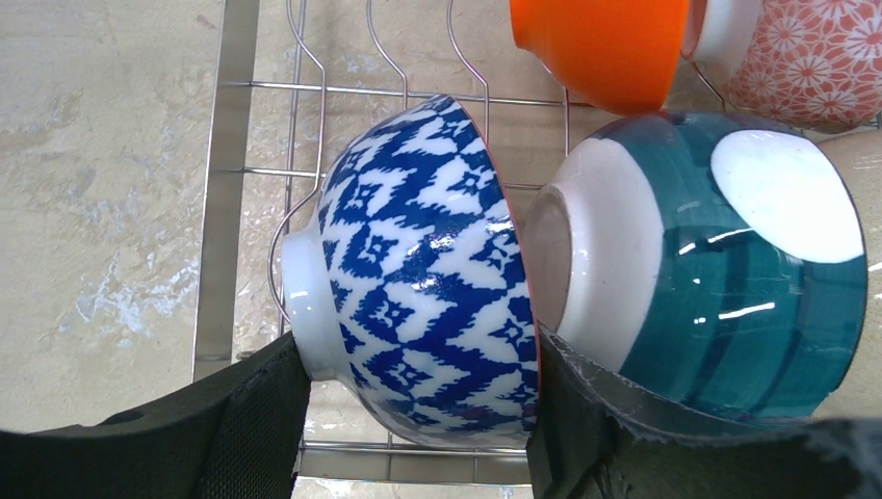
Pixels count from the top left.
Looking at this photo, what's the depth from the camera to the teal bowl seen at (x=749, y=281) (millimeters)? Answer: Approximately 105 millimeters
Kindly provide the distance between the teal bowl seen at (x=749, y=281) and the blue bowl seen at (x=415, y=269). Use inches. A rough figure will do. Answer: Approximately 3 inches
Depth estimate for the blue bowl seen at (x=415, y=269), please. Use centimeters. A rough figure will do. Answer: Approximately 9 centimeters
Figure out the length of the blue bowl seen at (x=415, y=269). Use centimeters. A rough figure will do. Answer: Approximately 8 centimeters
